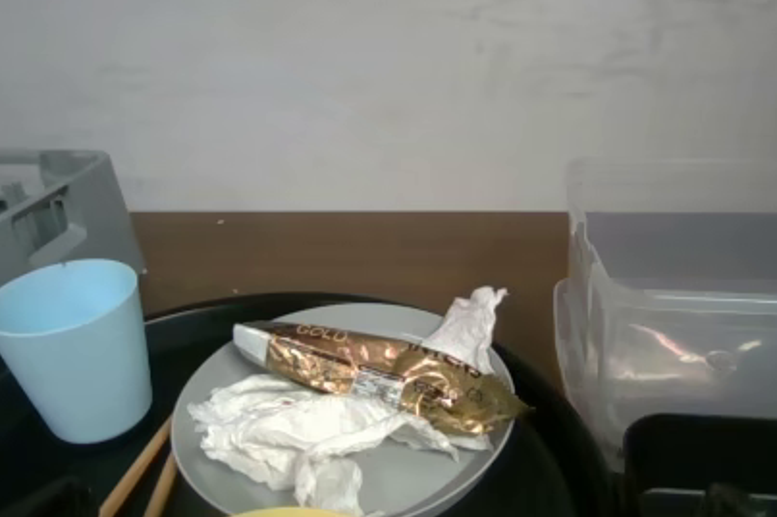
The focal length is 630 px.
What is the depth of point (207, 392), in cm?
36.7
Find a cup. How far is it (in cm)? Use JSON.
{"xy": [91, 352], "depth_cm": 31.7}
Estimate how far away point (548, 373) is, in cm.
39.3
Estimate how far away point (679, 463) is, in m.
0.301
